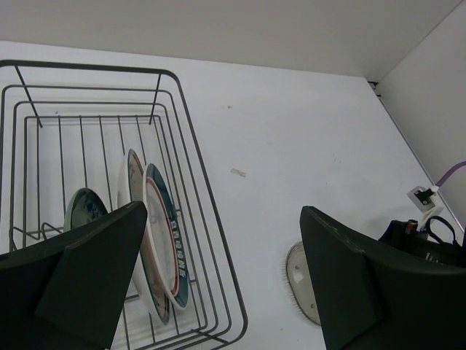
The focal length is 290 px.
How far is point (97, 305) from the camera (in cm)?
10.0
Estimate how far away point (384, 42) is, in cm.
78.8
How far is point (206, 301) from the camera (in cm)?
41.9
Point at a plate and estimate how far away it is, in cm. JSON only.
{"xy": [162, 226], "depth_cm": 40.3}
